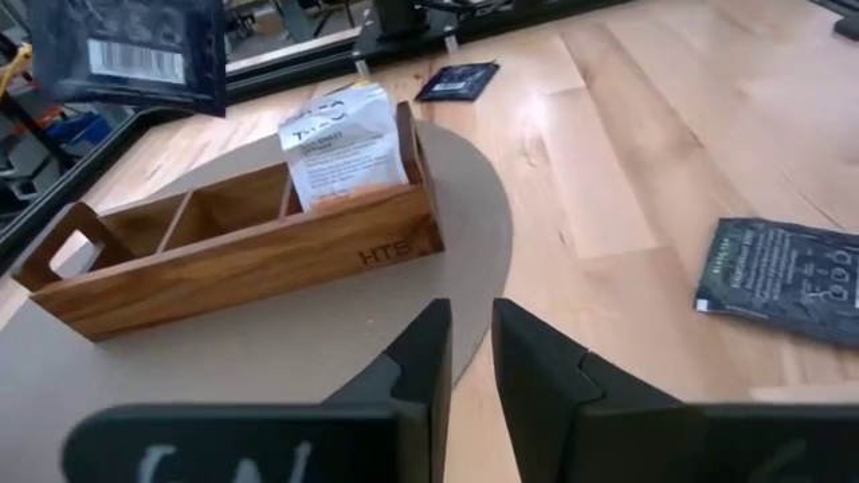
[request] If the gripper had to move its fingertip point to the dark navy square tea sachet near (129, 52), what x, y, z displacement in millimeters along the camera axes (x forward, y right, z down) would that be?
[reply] (66, -134, -98)
